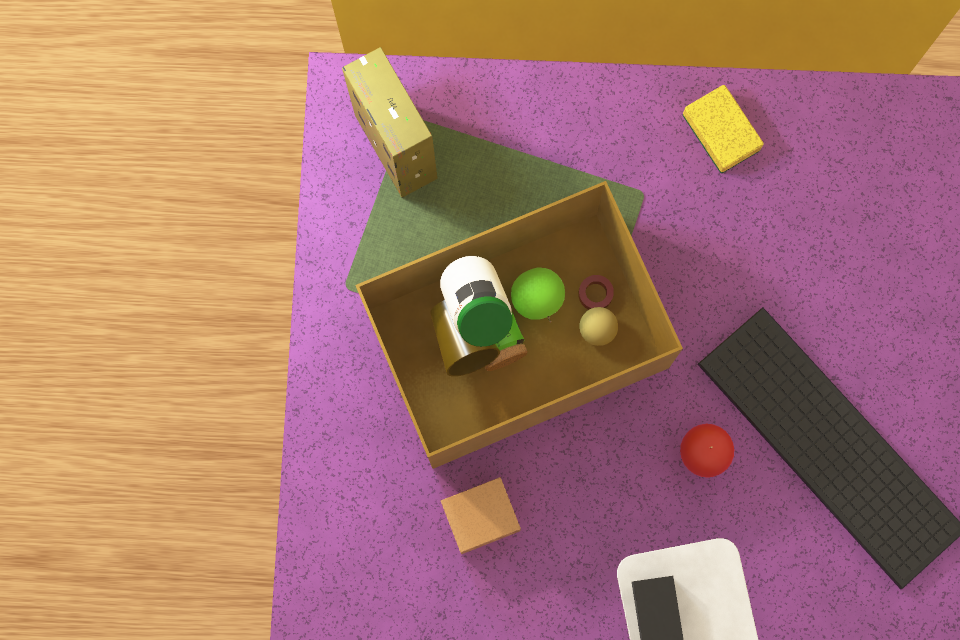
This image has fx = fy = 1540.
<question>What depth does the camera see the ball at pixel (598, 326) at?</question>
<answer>7.3 feet</answer>
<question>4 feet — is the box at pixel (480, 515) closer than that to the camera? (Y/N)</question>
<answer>N</answer>
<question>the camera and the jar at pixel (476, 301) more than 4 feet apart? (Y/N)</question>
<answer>Y</answer>
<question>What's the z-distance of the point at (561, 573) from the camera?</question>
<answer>7.3 feet</answer>
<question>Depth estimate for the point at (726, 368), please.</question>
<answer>7.5 feet</answer>
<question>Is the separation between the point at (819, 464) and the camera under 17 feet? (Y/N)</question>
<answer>Y</answer>
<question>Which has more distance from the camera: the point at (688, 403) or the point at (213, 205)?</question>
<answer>The point at (213, 205)</answer>
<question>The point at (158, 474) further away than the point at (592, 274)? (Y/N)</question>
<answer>Y</answer>
